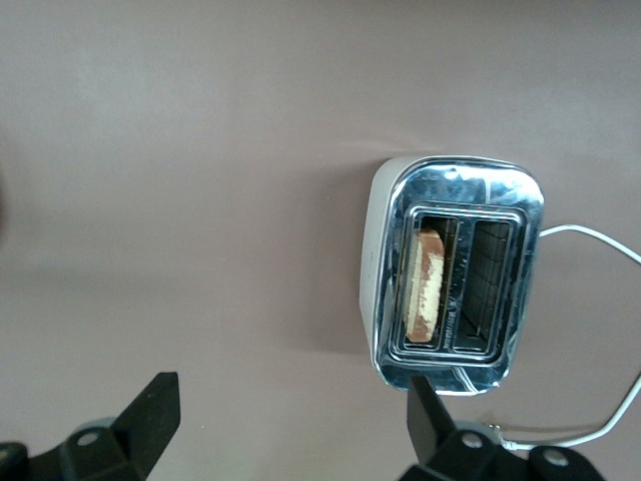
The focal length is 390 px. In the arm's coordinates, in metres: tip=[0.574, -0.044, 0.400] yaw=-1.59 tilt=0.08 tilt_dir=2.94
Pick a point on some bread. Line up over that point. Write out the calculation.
Bread: pixel (424, 281)
Where the gripper would land: (316, 230)
Offset right in the image ≈ 0.098 m
Offset up in the image ≈ -0.009 m
Image right, in the arm's axes = (cos(yaw), sin(yaw)) = (cos(-1.59), sin(-1.59)) = (-0.019, -1.000)
Image up, in the arm's axes = (-sin(yaw), cos(yaw)) = (1.000, -0.019)
Move = offset right × image right + offset up × image up = 0.098 × (-0.019, -1.000) + (-0.009) × (1.000, -0.019) = (-0.011, -0.098) m
Goal = tip + move = (0.574, -0.044) + (-0.011, -0.098) = (0.563, -0.142) m
Distance to move = √((-0.011)² + (-0.098)²) = 0.099 m
Lined up already (within 0.02 m)? 0.099 ≥ 0.02, so no
